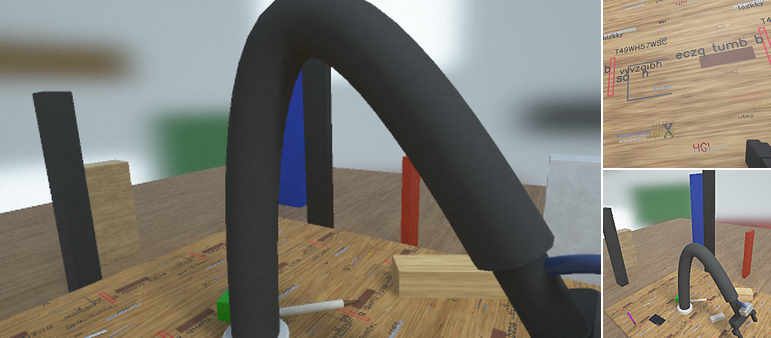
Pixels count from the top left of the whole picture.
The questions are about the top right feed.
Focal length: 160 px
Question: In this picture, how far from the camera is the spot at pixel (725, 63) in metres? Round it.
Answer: 0.19 metres

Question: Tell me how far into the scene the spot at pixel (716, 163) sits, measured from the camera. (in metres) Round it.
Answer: 0.15 metres

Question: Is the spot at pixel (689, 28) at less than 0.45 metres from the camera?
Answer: yes

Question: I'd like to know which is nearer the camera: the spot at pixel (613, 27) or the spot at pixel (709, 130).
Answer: the spot at pixel (709, 130)

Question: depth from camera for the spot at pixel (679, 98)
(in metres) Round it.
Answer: 0.18 metres

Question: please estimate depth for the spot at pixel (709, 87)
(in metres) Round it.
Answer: 0.18 metres

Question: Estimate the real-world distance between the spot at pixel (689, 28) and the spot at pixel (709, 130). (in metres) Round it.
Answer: 0.13 metres

